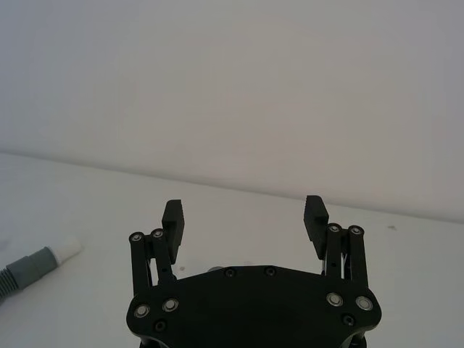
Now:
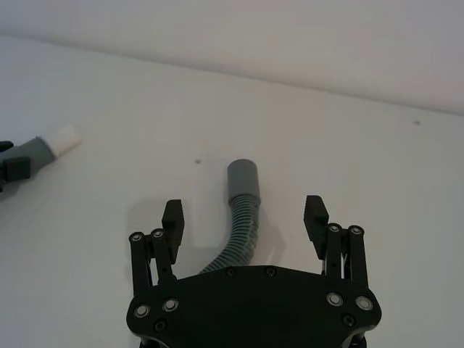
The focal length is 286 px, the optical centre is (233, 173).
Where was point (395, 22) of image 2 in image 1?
[354, 144]
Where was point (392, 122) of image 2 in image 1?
[369, 227]
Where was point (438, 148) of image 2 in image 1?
[415, 252]
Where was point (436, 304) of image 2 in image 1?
out of view
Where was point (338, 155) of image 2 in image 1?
[316, 260]
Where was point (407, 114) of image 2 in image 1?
[383, 219]
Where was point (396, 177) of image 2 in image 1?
[373, 281]
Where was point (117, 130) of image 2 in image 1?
[116, 238]
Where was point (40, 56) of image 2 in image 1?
[66, 176]
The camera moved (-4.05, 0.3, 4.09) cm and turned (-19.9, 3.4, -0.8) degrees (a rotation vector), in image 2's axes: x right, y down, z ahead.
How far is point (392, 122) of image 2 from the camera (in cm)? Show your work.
Same point in image 1: (369, 227)
Lens distortion: small
With the camera's turn undone = (369, 227) rotated by (19.9, -3.4, 0.8) degrees = (348, 128)
Disparity in x = 348 - 392 = -44 px
Pixels from centre = 348 - 233 = 115 px
Depth = (focal length * move right - pixels from centre * move ahead) / disparity = (286 * (-4.05) - 115 * 4.09) / (-44) = (-1158.3 - 470.35) / (-44) = -1628.65 / (-44) = 37.0 cm
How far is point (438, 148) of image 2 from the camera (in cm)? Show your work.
Same point in image 1: (415, 252)
Lens distortion: small
With the camera's turn undone = (415, 252) rotated by (19.9, -3.4, 0.8) degrees = (386, 152)
Disparity in x = 386 - 438 = -52 px
Pixels from centre = 386 - 233 = 153 px
Depth = (focal length * move right - pixels from centre * move ahead) / disparity = (286 * (-4.05) - 153 * 4.09) / (-52) = (-1158.3 - 625.77) / (-52) = -1784.07 / (-52) = 34.3 cm
